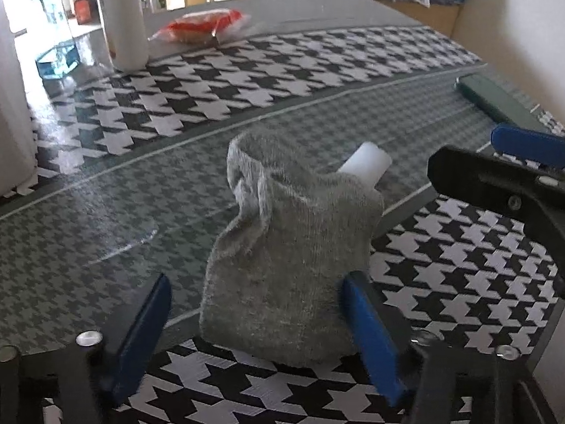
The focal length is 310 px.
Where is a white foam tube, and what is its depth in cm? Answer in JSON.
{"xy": [366, 166], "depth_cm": 17.2}
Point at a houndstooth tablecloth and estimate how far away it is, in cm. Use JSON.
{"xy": [304, 80], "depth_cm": 25.0}
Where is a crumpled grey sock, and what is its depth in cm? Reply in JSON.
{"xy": [288, 257], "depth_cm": 11.3}
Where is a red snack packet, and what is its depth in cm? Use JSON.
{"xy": [203, 28], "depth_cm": 27.9}
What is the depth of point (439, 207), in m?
0.168
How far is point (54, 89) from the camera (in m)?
0.243
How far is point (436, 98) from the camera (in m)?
0.254
